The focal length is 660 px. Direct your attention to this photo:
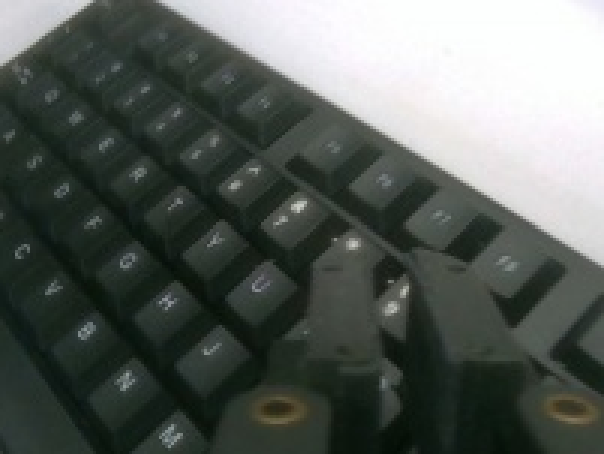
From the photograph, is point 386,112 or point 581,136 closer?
point 581,136

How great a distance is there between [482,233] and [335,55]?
10.9 centimetres

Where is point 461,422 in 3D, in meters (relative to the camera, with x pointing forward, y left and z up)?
(0.072, -0.018, -0.022)

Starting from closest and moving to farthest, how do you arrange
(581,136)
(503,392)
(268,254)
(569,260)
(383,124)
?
(503,392), (569,260), (268,254), (581,136), (383,124)

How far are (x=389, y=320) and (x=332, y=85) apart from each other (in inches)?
4.50

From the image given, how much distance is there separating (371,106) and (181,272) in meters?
0.087

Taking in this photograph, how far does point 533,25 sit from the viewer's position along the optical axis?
21.9 centimetres

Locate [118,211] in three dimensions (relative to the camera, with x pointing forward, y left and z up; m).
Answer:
(0.185, 0.051, 0.004)

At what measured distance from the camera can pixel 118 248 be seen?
0.173m

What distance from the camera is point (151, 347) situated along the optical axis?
0.500 ft

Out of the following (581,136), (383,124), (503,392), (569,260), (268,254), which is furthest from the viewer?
(383,124)

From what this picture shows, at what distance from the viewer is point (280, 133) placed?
7.34 inches

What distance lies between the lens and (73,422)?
147 mm

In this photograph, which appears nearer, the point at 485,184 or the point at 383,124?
the point at 485,184

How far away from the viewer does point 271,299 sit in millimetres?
150

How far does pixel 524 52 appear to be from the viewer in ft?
0.697

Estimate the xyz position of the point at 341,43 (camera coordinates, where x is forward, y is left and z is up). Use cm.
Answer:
(23.6, -1.4, 6.5)

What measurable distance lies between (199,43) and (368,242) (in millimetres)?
101

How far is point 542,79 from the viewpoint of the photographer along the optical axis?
20.3 centimetres

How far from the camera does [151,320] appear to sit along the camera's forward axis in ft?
0.511

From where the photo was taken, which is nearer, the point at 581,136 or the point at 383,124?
the point at 581,136
